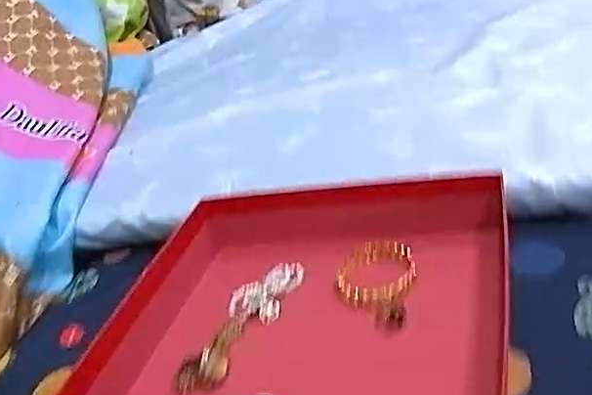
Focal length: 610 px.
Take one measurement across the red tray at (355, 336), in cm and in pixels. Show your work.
True span ≈ 24.7 cm
Edge pixels: (106, 323), (506, 345)
Apparent span = √((506 - 106)² + (345 - 323)²) = 401 px
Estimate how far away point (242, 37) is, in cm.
93.8
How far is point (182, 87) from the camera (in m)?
0.803
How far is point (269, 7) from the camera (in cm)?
100.6
